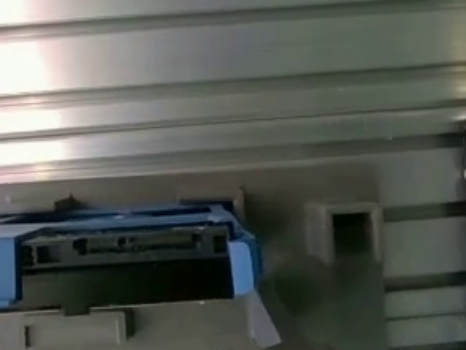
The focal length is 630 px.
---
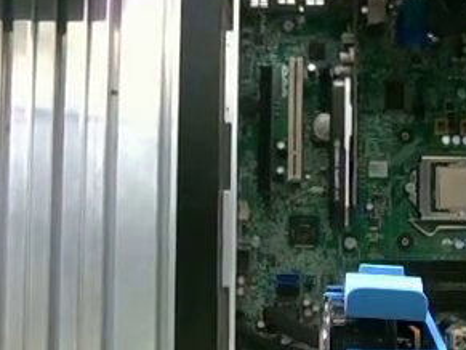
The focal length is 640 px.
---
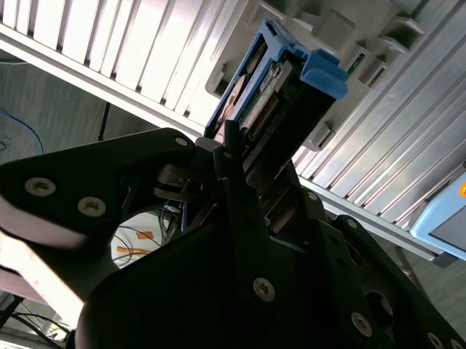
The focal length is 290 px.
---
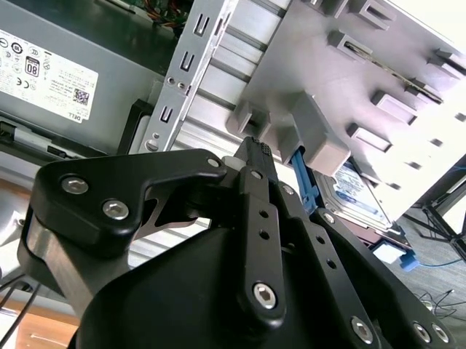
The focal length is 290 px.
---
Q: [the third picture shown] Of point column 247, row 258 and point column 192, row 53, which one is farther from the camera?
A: Point column 192, row 53.
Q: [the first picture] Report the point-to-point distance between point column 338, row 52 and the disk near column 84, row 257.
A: 21.4cm.
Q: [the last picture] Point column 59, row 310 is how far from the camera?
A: 84.0cm.
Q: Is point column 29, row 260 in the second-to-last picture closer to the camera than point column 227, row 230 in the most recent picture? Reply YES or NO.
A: YES.
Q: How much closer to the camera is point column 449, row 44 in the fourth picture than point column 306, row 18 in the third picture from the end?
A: 15.4cm.
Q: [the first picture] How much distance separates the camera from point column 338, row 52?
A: 35.8cm.
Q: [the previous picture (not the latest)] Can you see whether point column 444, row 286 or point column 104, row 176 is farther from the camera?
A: Point column 444, row 286.
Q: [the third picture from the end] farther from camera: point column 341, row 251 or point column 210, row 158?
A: Point column 341, row 251.
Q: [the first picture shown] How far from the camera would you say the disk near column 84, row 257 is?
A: 19.9cm.
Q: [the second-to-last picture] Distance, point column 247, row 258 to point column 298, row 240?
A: 4.0cm.
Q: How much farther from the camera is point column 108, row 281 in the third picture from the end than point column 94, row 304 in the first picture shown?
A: 27.6cm.
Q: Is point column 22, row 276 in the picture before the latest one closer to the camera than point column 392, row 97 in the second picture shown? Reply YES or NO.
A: YES.
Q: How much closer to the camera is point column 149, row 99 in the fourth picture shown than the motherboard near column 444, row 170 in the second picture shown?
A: 22.9cm.
